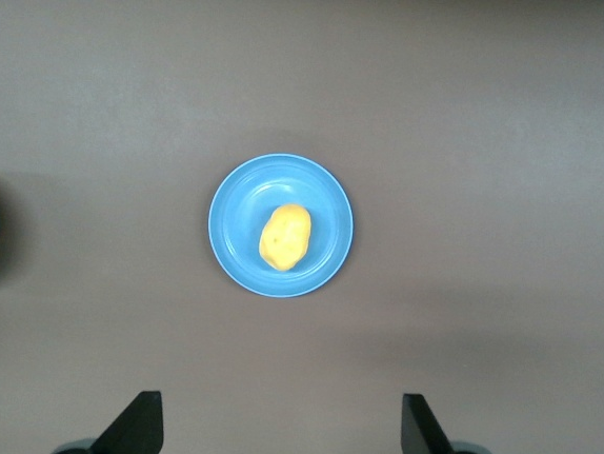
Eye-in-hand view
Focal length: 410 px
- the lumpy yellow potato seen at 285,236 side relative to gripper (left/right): left
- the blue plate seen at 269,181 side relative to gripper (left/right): left
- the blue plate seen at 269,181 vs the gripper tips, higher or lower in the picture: higher
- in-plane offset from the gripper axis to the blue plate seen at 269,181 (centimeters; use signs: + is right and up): [-4.5, 11.3]
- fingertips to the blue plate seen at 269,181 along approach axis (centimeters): 42.0
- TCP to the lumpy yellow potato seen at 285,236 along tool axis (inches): 15.0
